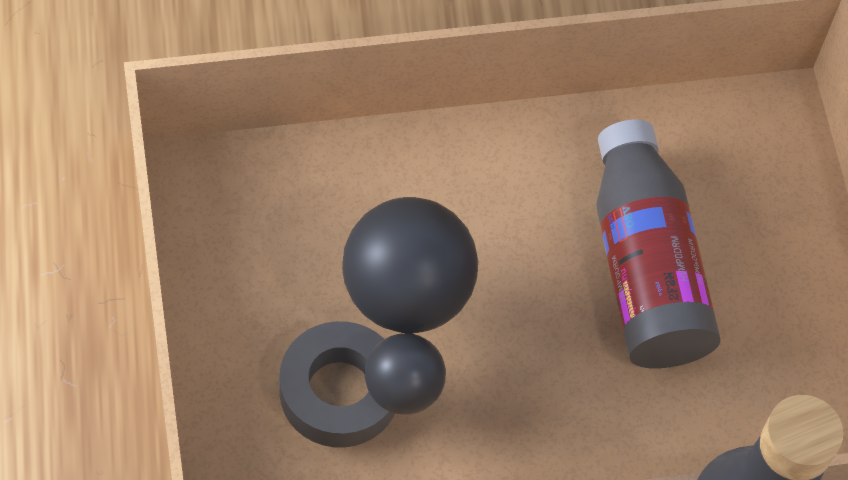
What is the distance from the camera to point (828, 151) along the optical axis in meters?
1.203

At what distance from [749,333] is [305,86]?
0.264m

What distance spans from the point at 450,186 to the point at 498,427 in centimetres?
13.9

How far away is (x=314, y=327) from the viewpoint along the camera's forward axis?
1.116 metres

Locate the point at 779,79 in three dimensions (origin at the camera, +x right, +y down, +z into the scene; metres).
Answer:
(0.196, -0.088, 1.222)

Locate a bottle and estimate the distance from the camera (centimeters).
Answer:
(652, 252), 111.6 centimeters

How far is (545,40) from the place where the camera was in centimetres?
115.4

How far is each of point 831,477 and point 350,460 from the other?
235 millimetres

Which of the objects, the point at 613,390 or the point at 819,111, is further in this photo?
the point at 819,111

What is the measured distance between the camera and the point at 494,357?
1135mm

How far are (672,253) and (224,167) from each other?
0.795ft

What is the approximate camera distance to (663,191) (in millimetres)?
1133

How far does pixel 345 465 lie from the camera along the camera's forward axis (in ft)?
3.622

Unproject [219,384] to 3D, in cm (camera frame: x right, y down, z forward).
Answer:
(-10.3, 7.3, 112.0)

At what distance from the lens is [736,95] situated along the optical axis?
1215mm

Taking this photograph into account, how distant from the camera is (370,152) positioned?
1185 mm

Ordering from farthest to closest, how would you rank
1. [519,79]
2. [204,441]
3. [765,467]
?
[519,79] → [204,441] → [765,467]
